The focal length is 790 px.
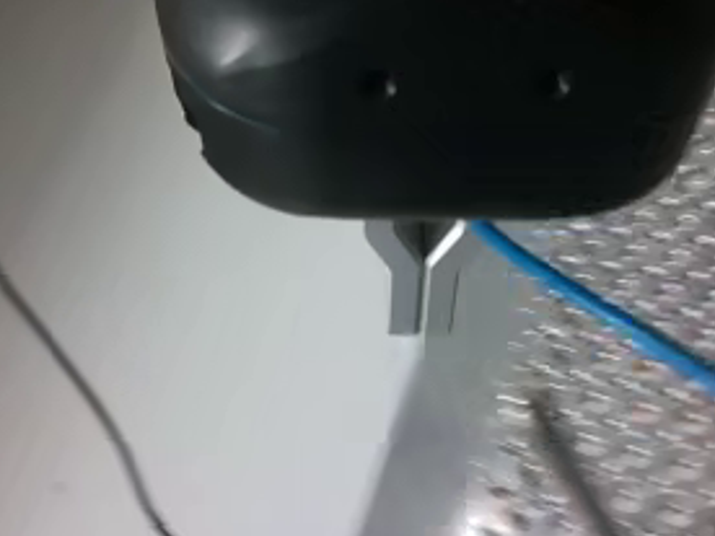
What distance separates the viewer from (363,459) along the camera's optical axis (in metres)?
0.386

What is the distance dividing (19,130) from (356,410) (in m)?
1.595

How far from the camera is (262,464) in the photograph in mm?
412

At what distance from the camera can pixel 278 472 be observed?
405 mm

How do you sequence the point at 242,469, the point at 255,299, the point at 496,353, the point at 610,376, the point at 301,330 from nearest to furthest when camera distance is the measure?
the point at 610,376 < the point at 496,353 < the point at 242,469 < the point at 301,330 < the point at 255,299

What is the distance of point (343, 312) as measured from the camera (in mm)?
441

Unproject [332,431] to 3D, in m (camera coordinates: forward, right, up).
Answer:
(0.403, -0.013, -0.084)

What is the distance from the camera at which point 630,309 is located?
0.370 m

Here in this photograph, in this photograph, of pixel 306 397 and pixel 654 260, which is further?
pixel 306 397

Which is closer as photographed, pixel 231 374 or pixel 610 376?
pixel 610 376

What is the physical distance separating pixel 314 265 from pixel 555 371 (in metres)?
0.164

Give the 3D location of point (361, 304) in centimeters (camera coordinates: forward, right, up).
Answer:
(43.9, 0.2, -2.0)

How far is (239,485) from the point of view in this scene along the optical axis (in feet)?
1.350

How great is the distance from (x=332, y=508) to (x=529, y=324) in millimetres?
132

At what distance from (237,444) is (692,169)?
0.276 m

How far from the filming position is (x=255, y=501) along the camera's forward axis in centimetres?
40.3

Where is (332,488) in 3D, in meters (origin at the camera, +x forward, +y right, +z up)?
(0.387, -0.012, -0.109)

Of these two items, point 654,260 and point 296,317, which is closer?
point 654,260

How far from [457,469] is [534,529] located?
0.145 feet

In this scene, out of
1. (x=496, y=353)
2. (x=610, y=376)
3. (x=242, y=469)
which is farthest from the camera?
(x=242, y=469)

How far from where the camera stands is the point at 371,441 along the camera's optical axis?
390mm

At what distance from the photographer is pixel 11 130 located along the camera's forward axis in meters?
1.777

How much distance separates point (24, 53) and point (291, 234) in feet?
5.715
